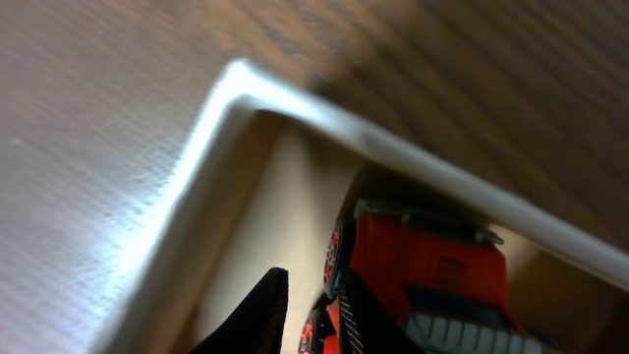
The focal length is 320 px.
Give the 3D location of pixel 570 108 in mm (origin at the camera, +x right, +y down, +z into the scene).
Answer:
(115, -30, 140)

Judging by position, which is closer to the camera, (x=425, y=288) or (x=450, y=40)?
(x=425, y=288)

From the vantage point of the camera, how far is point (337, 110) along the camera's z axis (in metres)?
0.138

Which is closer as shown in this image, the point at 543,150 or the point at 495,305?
the point at 495,305

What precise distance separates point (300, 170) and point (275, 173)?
0.011 meters

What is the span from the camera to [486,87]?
5.43 inches

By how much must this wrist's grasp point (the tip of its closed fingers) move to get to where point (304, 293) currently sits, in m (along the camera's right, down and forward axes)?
(-0.003, 0.020, 0.054)

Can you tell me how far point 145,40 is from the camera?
133 mm

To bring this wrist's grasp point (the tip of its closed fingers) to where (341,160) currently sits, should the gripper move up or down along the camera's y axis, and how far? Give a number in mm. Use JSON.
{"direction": "up", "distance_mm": 41}

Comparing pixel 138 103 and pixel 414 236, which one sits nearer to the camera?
pixel 414 236

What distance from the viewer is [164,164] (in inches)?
5.51

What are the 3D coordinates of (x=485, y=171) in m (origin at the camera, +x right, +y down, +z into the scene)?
(0.078, -0.002, 0.143)

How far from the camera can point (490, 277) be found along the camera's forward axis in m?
0.101

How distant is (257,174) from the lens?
0.141m

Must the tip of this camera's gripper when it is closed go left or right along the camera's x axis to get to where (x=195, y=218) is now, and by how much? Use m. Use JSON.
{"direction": "left", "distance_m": 0.052}

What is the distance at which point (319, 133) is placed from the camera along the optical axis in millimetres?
139

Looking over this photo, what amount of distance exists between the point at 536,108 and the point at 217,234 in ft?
0.501

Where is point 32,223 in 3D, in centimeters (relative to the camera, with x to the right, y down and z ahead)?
(-12.6, 2.2, 14.2)

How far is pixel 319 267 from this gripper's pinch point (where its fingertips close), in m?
0.054

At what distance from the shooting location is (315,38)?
0.439 ft

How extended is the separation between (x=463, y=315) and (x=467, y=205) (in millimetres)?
71

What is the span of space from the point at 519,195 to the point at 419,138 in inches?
2.14

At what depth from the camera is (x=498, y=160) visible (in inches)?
5.61

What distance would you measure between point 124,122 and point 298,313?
0.116 meters

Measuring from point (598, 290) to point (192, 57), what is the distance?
21.6 cm
